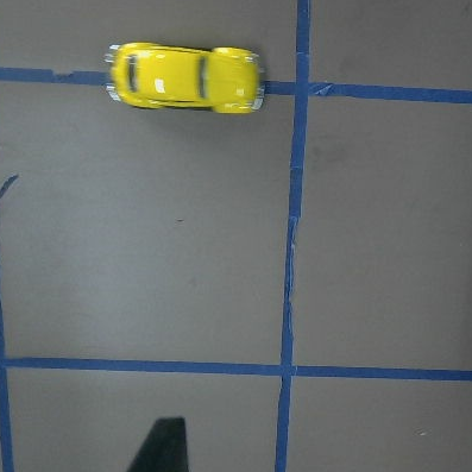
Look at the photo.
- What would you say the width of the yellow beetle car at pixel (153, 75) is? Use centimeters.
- My estimate is 4.3 cm.
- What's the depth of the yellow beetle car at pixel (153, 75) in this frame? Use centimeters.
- 39.8 cm, roughly.
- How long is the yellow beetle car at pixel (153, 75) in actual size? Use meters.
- I make the yellow beetle car at pixel (153, 75) about 0.112 m.
